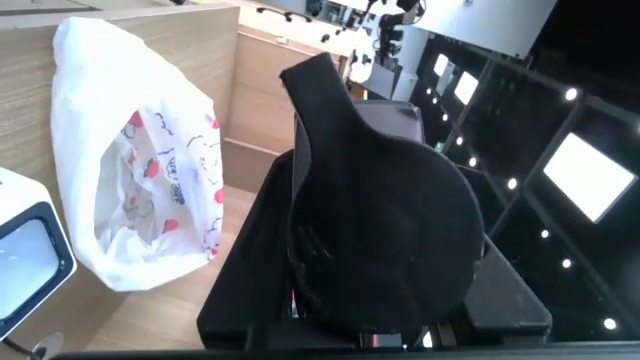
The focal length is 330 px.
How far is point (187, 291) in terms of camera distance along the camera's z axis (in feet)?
2.009

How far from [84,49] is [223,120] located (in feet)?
1.710

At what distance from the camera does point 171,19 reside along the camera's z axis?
45.7 centimetres

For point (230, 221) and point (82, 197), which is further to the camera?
point (230, 221)

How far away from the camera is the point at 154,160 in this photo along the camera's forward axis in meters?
0.498

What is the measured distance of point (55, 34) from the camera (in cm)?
30.3

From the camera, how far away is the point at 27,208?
254mm

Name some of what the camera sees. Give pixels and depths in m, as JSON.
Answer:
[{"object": "bag", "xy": [140, 180], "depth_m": 0.504}]

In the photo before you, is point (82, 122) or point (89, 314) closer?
point (82, 122)

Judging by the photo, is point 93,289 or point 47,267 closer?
point 47,267

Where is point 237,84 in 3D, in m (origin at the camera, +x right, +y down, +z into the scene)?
(-0.198, -0.231, 0.812)

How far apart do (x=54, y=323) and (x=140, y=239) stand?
14.0cm

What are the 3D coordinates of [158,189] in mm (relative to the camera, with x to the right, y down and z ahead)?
(-250, 19, 515)

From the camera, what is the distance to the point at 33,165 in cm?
32.5

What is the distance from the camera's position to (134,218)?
0.511m

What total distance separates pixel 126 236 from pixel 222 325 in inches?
18.71

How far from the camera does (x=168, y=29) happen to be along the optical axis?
0.457 m

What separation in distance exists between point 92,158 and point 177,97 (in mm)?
118
